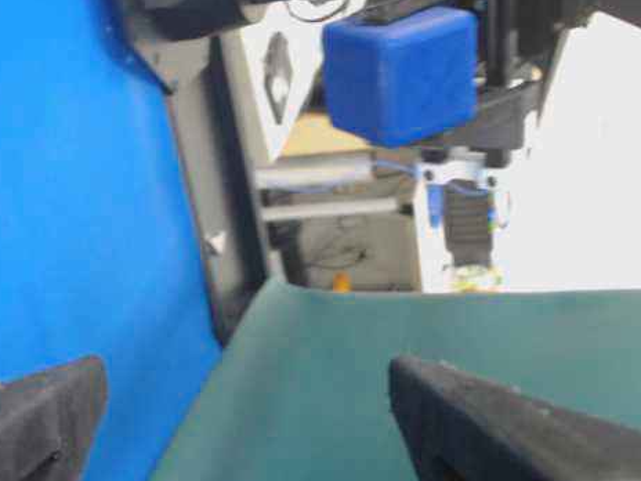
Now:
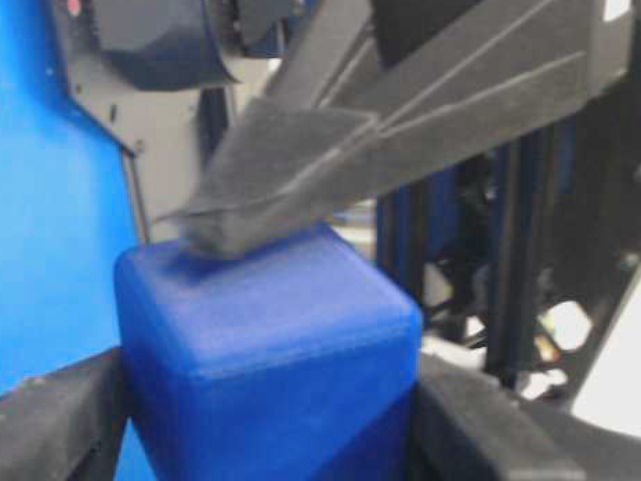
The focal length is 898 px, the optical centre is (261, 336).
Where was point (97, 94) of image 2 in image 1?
[145, 42]
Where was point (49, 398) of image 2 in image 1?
on the gripper
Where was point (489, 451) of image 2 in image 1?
on the gripper
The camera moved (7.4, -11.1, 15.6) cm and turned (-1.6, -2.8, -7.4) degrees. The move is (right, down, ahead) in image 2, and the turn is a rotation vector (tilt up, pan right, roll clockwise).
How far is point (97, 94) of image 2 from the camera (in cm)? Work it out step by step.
Match in image 1: (145, 42)
Lens distortion: small
Corrected for the turn = (145, 42) rotated by (1.6, 2.8, 7.4) degrees = (229, 6)
Disparity in x = 229 - 97 = 132 px
Pixels from centre = 229 - 261 = -32 px
Depth = (focal length · move right - pixels from centre · move ahead) / disparity = (898 · 7.4 - (-32) · 15.6) / 132 = (6645.2 - (-499.2)) / 132 = 7144.4 / 132 = 54.1 cm
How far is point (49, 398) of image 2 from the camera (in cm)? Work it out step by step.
Match in image 1: it moves with the camera, so can't triangulate
Depth ≈ 12.4 cm
